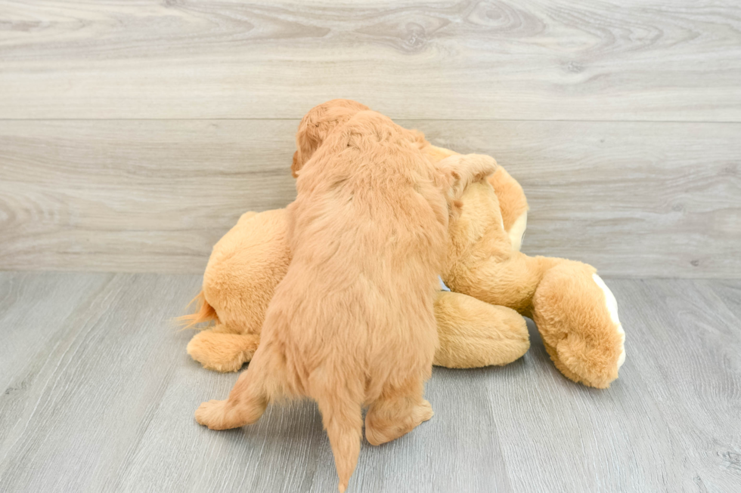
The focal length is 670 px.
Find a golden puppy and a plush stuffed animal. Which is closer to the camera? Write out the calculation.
Golden puppy: pixel (356, 288), depth: about 58.1 cm
Plush stuffed animal: pixel (466, 272), depth: about 74.4 cm
Comparison: 58.1 < 74.4
Answer: golden puppy
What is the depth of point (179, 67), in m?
0.815
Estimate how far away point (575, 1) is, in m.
0.780
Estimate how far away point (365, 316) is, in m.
0.580
